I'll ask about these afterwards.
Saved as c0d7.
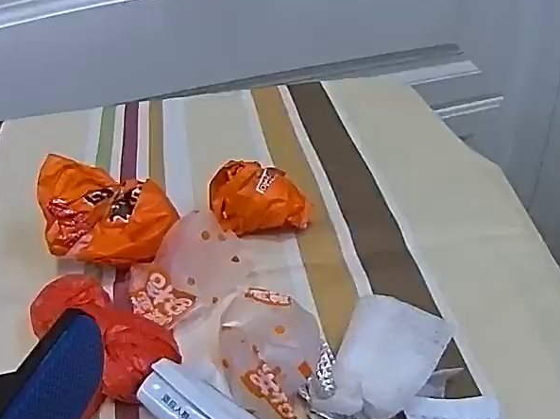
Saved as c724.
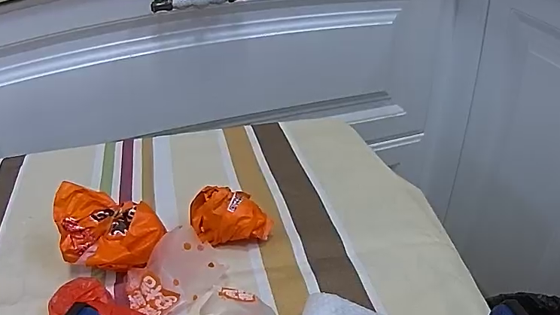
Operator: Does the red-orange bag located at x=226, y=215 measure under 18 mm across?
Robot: no
